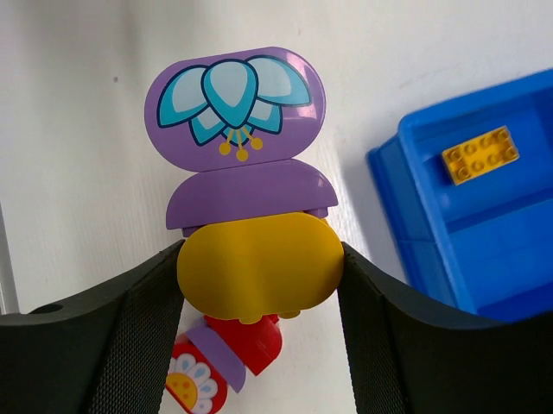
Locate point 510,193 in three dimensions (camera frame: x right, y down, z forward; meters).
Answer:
(0.218, -0.017, 0.312)

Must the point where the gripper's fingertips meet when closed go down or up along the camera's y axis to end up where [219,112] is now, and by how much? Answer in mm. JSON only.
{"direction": "up", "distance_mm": 50}

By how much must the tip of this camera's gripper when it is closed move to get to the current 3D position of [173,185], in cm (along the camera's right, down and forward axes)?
(-8.6, -4.1, 15.3)

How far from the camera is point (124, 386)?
0.09m

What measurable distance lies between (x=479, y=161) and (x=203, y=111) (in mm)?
266

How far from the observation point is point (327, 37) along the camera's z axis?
0.32 metres

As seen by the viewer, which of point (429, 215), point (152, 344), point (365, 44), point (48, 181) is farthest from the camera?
point (365, 44)

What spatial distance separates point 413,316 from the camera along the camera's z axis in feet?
0.24

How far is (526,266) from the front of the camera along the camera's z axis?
30.8cm

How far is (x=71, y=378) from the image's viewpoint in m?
0.07

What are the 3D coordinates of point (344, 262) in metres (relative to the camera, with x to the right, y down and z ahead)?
(0.025, 0.019, 0.127)

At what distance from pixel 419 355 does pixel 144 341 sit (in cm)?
7.5

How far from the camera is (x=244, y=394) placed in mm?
293

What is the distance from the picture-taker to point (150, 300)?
0.10m

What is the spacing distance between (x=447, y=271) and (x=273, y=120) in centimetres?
17.3

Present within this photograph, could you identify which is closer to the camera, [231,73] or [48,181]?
[231,73]

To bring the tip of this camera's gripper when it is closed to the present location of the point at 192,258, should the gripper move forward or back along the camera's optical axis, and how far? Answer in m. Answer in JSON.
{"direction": "back", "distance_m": 0.026}

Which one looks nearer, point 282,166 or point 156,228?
point 282,166

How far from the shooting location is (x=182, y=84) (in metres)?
0.11

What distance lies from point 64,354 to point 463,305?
0.23 meters

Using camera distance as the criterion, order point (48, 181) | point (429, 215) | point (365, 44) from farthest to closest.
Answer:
point (365, 44), point (48, 181), point (429, 215)

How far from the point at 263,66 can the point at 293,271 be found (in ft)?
0.24

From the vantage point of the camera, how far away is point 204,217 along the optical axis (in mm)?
121

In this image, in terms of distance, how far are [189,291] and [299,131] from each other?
0.231 feet

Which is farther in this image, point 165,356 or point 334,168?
point 334,168

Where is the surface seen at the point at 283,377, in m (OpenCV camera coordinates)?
(0.006, 0.146, 0.296)

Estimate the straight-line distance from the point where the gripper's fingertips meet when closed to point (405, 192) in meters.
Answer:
0.16
